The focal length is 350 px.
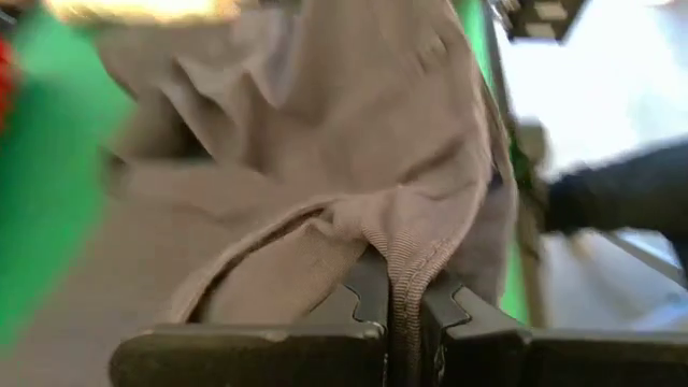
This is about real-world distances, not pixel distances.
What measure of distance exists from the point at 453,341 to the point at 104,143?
50.6cm

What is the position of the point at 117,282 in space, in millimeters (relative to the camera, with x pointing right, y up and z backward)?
(-225, -84, -338)

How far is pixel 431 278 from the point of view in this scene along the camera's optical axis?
0.08 metres

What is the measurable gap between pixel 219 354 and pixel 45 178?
20.44 inches

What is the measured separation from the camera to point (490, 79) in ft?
1.45

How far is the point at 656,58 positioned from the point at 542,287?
5.809 feet

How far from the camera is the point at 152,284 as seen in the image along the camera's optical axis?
1.078 feet

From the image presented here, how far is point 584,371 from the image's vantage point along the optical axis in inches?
1.35

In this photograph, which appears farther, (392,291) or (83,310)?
(83,310)

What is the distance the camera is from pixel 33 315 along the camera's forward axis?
0.34 m

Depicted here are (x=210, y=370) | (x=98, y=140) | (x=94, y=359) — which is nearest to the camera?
(x=210, y=370)

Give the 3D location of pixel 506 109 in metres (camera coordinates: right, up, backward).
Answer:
(0.193, 0.105, -0.417)

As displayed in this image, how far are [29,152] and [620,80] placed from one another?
74.82 inches

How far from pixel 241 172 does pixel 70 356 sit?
0.743ft

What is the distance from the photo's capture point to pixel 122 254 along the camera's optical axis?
13.83 inches

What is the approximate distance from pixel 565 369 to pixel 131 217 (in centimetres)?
41.7

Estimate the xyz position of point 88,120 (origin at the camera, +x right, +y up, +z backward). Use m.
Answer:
(-0.344, 0.101, -0.458)

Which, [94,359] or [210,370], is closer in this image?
[210,370]

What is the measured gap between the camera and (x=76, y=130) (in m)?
0.45

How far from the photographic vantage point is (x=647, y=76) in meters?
1.44

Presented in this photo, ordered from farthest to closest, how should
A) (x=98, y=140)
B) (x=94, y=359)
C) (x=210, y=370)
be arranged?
(x=98, y=140) > (x=94, y=359) > (x=210, y=370)

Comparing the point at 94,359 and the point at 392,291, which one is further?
the point at 94,359

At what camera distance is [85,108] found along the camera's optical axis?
18.51 inches
